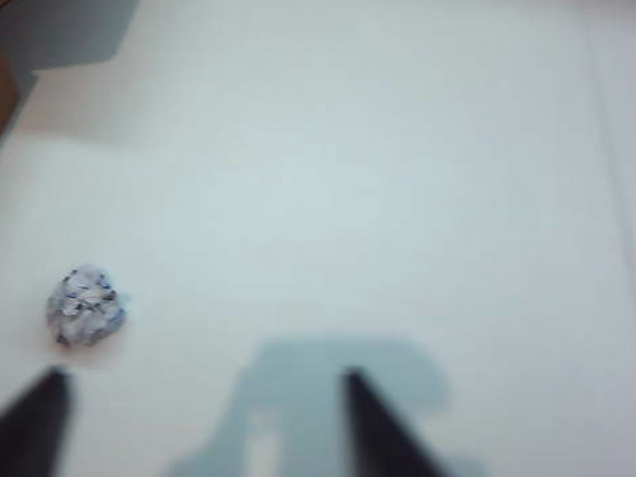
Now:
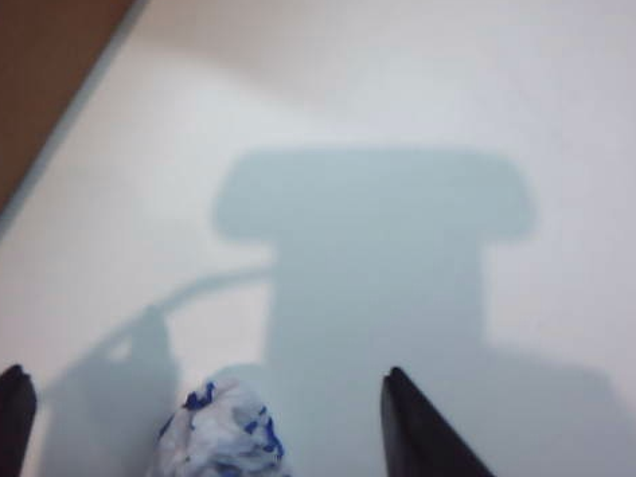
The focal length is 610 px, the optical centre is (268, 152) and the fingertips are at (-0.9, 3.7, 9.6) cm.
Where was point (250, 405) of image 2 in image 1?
[95, 272]
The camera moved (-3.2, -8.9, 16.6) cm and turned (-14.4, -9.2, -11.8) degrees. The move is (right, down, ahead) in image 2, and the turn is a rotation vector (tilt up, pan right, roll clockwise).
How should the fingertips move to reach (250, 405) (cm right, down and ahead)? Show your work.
Same point in image 1: (95, 272)
Lens distortion: small
Corrected for the turn = (95, 272) rotated by (14.4, 9.2, 11.8) degrees = (194, 90)
Disparity in y = 90 − 405 = -315 px
Pixels from centre = 90 − 152 = -62 px
Depth = (focal length × move down − pixels from centre × move ahead) / disparity = (610 × (-8.9) − (-62) × 16.6) / (-315) = (-5429 − (-1029.2)) / (-315) = -4399.8 / (-315) = 14.0 cm
Right of the camera = (x − centre x) × depth / focal length = (250 − 268) × 14.0 / 610 = -0.4 cm
Down from the camera = (y − centre y) × depth / focal length = (405 − 152) × 14.0 / 610 = 5.8 cm
Offset = (right, down, depth) − fingertips = (-0.4, 5.8, 14.0) − (-0.9, 3.7, 9.6) = (0.5, 2.1, 4.4) cm
Would closing now pinch that exact spot? no
